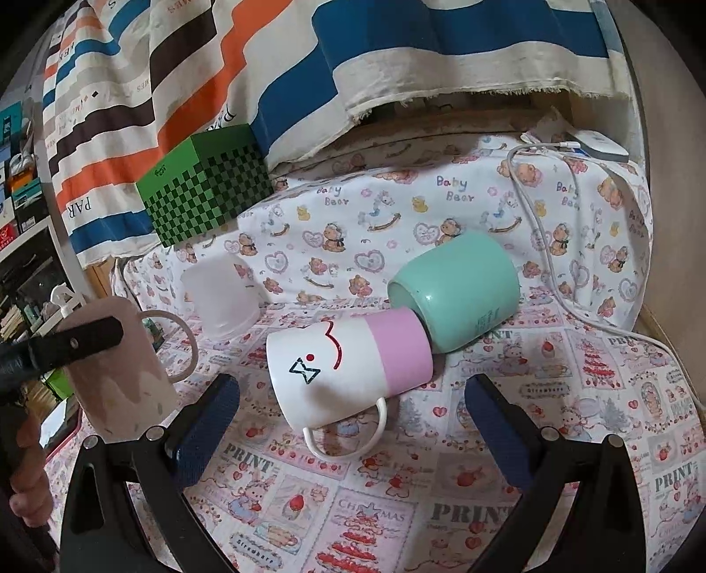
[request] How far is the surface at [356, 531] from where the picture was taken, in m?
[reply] 0.120 metres or so.
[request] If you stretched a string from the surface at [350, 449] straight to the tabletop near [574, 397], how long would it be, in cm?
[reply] That's roughly 17.8 centimetres.
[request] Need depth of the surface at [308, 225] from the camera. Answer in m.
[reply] That's 0.309 metres.
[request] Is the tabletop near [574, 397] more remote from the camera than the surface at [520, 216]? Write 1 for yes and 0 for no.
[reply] 0
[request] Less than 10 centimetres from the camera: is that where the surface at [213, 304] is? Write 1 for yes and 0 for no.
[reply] 0
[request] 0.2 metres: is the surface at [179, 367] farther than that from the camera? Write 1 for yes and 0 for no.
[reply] 1
